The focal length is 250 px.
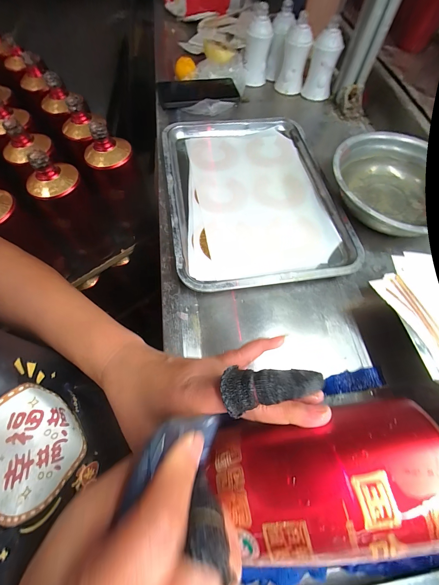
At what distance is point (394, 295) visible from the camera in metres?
0.28

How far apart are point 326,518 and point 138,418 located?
125 millimetres

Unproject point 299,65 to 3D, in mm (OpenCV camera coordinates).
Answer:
(167, -475, 531)

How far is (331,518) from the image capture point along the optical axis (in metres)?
0.14

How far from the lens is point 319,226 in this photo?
388mm

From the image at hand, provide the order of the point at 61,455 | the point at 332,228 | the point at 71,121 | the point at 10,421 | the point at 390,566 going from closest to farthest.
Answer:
the point at 10,421
the point at 61,455
the point at 390,566
the point at 332,228
the point at 71,121

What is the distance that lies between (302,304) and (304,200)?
0.19m

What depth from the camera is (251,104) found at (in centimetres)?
56.1

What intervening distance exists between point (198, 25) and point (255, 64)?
295mm

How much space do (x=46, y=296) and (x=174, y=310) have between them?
0.13 m

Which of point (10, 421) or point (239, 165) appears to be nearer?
point (10, 421)

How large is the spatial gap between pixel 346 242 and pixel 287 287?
0.12 meters

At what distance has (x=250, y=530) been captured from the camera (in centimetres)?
14.5

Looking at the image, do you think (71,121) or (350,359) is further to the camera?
(71,121)

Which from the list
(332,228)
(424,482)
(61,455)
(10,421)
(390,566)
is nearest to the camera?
(424,482)

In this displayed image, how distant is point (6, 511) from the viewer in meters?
0.15

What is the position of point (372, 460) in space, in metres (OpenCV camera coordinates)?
(0.088, 0.097, 0.147)

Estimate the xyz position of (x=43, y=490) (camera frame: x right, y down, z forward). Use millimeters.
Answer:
(-125, 140, 180)

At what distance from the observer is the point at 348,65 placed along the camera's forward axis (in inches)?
19.57

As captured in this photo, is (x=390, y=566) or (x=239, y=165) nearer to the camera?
(x=390, y=566)

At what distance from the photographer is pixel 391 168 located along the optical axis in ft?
1.41

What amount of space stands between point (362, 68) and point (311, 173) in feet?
0.85

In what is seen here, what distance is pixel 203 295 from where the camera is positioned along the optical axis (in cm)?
32.7
